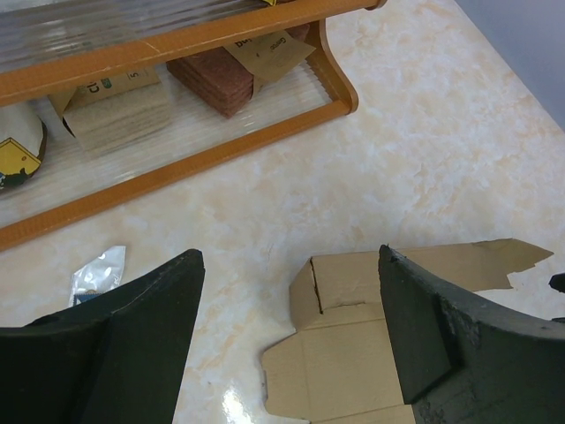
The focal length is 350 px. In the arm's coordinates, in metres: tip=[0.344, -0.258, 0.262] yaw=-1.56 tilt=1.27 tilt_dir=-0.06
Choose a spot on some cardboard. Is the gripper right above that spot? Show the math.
Cardboard: pixel (332, 373)
Where the gripper would land: (243, 314)
Error right in the image ≈ 0.097 m
Error up in the image ≈ -0.059 m
Image right, in the arm's axes = (cos(yaw), sin(yaw)) = (cos(-1.56), sin(-1.56)) = (0.011, -1.000)
Image up, in the arm's axes = (-sin(yaw), cos(yaw)) = (1.000, 0.011)
Move = error right × image right + error up × image up = 0.097 × (0.011, -1.000) + (-0.059) × (1.000, 0.011) = (-0.058, -0.098) m
New position = tip + move = (0.344, -0.258) + (-0.058, -0.098) = (0.286, -0.356) m
Length of the move = √((-0.058)² + (-0.098)²) = 0.114 m
Lined up (within 0.02 m)? 0.114 ≥ 0.02, so no
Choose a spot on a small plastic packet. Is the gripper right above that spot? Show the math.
Small plastic packet: pixel (99, 277)
Where the gripper would land: (243, 314)
Error right in the image ≈ -0.149 m
Error up in the image ≈ 0.032 m
Image right, in the arm's axes = (cos(yaw), sin(yaw)) = (cos(-1.56), sin(-1.56)) = (0.011, -1.000)
Image up, in the arm's axes = (-sin(yaw), cos(yaw)) = (1.000, 0.011)
Move = error right × image right + error up × image up = -0.149 × (0.011, -1.000) + 0.032 × (1.000, 0.011) = (0.030, 0.149) m
New position = tip + move = (0.344, -0.258) + (0.030, 0.149) = (0.374, -0.109) m
Length of the move = √(0.030² + 0.149²) = 0.152 m
Lined up (within 0.02 m)? 0.152 ≥ 0.02, so no
